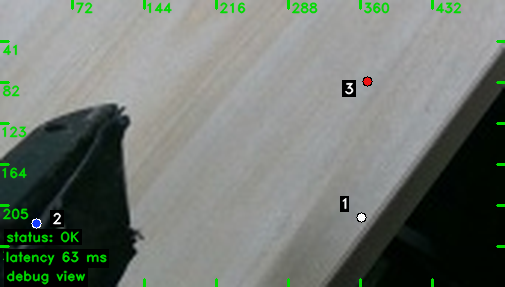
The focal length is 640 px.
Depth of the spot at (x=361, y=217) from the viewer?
12 centimeters.
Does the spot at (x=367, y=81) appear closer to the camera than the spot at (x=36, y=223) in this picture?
No.
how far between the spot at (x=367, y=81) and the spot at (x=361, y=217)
3 centimeters.
